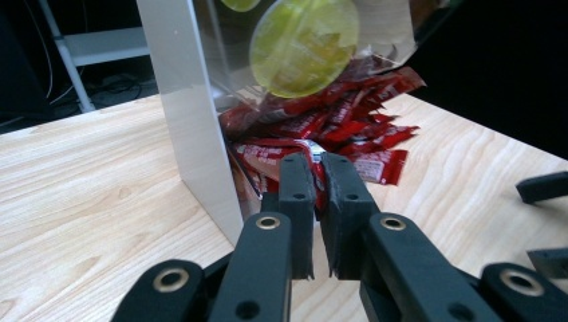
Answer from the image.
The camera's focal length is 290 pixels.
Prompt: how far away is the surface at (142, 126) from the surface at (233, 83)
Response: approximately 25.8 centimetres

Prompt: At which pixel can you see a red packet, and how far away, in centimetres?
Response: (268, 157), 15.2 centimetres

